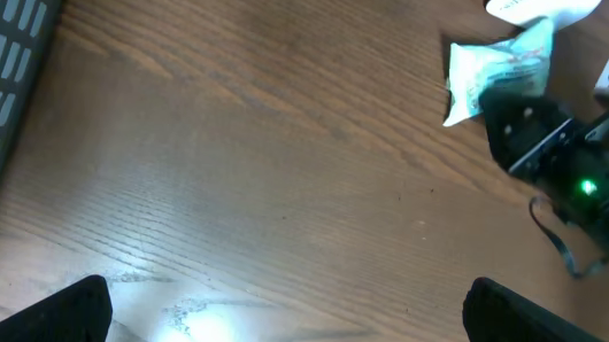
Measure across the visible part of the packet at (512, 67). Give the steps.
Physical size ~ 11.1 cm
Endpoints: (446, 85), (549, 57)
Size in pixels = sqrt((549 - 446)**2 + (85 - 57)**2) = 107 px
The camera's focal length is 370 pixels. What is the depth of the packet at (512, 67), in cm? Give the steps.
Distance from the camera = focal length * physical size / size in pixels = 370 * 11.1 / 107 = 38.4 cm
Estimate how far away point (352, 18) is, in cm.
37.7
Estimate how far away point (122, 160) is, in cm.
34.6
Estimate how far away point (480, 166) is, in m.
0.415
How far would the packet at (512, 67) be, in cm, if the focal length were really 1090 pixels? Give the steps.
Distance from the camera = focal length * physical size / size in pixels = 1090 * 11.1 / 107 = 113.1 cm
